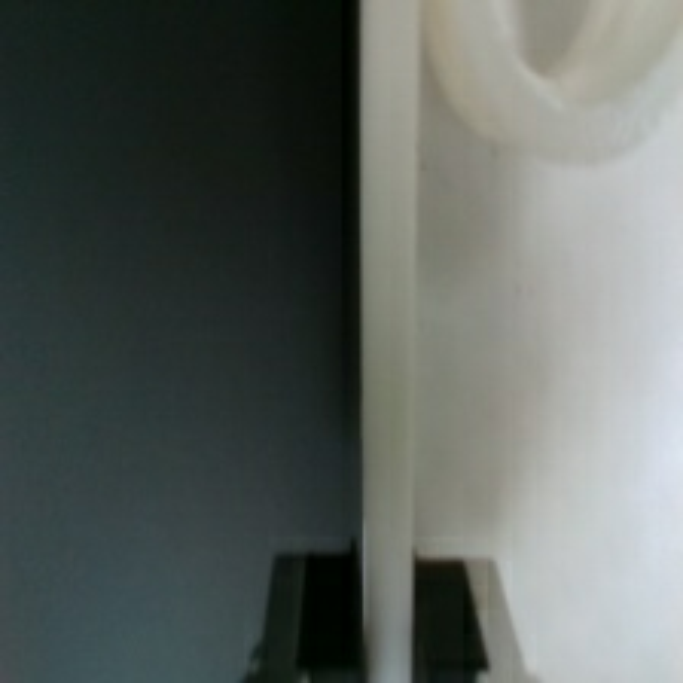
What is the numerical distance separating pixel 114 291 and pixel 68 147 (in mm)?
18

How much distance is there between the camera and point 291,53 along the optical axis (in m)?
0.09

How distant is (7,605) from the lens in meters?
0.12

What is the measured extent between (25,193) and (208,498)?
0.05 metres

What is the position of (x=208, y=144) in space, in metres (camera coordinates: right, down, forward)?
(-0.027, -0.021, 0.095)

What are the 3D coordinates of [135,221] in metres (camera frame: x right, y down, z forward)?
(-0.043, -0.013, 0.098)

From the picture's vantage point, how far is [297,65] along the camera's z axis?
92 mm

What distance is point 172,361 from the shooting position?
102 mm

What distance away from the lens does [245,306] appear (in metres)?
0.10

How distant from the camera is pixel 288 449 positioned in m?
0.10

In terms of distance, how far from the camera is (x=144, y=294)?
0.330 feet

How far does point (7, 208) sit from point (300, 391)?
0.06 meters

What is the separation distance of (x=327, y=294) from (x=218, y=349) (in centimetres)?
2.4

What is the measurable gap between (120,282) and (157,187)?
14 millimetres

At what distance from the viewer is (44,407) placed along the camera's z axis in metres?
0.11

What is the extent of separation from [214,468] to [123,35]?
0.05 metres

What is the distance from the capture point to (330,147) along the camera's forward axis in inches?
3.68

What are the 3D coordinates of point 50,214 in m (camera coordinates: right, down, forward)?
(-0.061, -0.014, 0.099)
